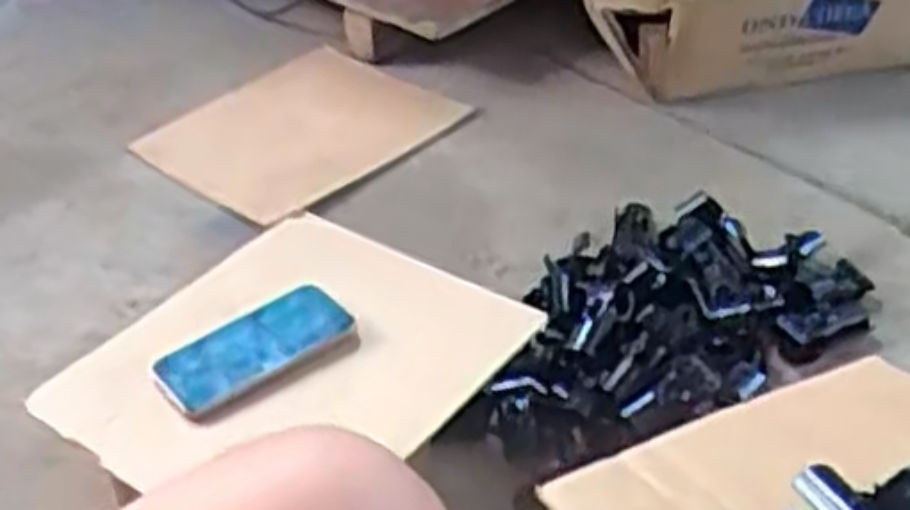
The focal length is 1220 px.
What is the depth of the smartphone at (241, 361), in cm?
90.5
